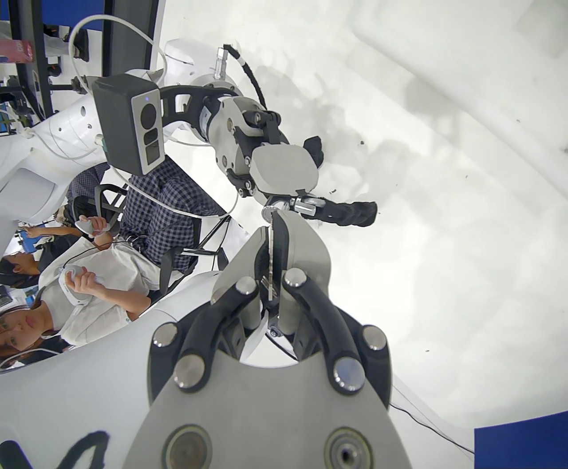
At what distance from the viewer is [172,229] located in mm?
796

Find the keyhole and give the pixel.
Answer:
(268, 212)

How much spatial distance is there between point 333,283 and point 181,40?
44.2 centimetres

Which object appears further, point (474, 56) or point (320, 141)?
point (320, 141)

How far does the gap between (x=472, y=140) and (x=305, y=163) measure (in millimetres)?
216

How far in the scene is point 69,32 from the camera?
1545 mm

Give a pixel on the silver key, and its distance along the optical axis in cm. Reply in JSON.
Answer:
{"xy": [270, 258], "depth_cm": 11.7}

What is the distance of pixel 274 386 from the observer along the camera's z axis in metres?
0.06

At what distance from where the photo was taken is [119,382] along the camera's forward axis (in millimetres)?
302

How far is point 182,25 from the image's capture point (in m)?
0.37

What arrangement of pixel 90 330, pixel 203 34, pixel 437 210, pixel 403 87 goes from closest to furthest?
pixel 403 87
pixel 437 210
pixel 203 34
pixel 90 330

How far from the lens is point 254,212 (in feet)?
1.51

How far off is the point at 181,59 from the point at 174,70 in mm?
15

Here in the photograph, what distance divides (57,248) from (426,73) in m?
1.83

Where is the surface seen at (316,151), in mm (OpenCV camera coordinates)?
(58, -111, 313)

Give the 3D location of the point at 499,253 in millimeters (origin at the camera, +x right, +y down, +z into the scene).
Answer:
(290, 35, 254)

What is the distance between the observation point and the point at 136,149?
15.0 centimetres

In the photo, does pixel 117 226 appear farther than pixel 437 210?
Yes

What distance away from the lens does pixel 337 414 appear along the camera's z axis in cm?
5.0
